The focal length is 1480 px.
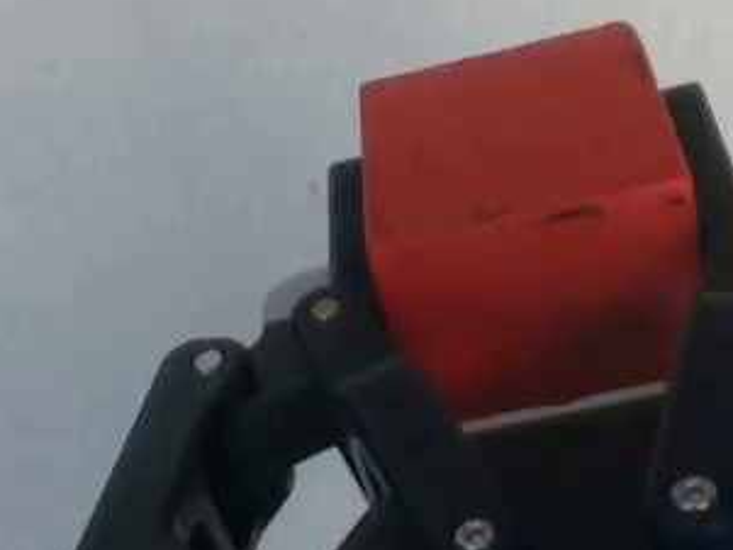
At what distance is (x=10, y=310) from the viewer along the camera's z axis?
51.8 cm

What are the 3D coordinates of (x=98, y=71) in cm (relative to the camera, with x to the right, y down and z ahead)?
(-8.3, -6.3, 46.6)

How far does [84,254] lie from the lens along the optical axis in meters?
0.50

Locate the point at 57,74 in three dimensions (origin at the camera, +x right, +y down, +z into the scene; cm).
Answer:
(-9.6, -6.2, 46.8)

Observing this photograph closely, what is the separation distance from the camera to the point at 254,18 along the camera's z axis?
0.45 meters

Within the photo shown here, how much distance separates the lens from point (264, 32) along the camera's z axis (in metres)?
0.46

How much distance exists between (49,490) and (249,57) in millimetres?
199

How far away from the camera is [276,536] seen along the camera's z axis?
0.57 m

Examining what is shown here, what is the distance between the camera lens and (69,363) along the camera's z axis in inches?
20.83

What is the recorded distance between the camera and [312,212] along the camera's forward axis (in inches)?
19.20

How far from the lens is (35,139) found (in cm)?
48.1

